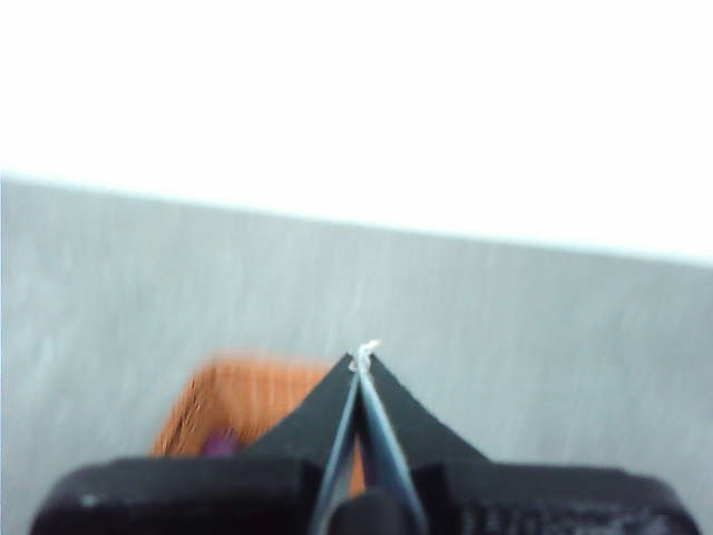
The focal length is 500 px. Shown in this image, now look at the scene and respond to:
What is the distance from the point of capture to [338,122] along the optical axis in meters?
0.715

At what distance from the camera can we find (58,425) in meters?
0.498

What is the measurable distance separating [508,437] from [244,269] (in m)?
0.402

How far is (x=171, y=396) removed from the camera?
1.723ft

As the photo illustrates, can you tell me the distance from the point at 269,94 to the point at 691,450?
0.658 m

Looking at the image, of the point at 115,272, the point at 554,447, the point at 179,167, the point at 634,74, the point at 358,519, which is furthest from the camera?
the point at 179,167

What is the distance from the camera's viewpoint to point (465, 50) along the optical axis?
630 millimetres

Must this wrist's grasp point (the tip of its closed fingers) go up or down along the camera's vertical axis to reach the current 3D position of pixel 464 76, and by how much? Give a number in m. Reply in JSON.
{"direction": "up", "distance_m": 0.269}

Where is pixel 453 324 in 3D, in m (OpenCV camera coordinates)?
(0.110, 0.073, 0.622)

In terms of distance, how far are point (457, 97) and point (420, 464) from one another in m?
0.651

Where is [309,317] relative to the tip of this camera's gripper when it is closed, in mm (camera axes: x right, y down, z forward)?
(-70, 38, 495)

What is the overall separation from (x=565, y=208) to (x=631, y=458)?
0.364m

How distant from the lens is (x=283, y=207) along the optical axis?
0.816 metres

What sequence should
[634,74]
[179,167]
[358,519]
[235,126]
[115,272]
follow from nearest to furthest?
[358,519]
[634,74]
[115,272]
[235,126]
[179,167]

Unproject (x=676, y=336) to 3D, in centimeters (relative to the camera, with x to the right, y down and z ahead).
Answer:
(37.7, 8.5, 61.1)

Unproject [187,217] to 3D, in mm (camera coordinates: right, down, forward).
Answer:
(-277, -75, 786)

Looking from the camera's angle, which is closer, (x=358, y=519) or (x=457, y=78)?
(x=358, y=519)

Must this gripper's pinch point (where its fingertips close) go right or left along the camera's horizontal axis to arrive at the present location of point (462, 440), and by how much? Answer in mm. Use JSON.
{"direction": "right", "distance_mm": 17}

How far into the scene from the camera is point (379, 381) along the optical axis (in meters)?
0.108

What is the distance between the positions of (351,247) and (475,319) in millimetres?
214

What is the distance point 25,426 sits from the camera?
496mm

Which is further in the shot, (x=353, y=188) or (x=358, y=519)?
(x=353, y=188)

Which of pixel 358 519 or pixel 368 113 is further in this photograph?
pixel 368 113

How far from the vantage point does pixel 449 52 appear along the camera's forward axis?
0.634m

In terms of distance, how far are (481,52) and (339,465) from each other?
635 millimetres

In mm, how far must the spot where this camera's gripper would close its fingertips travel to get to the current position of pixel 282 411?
362

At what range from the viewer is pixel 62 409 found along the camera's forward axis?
512 millimetres
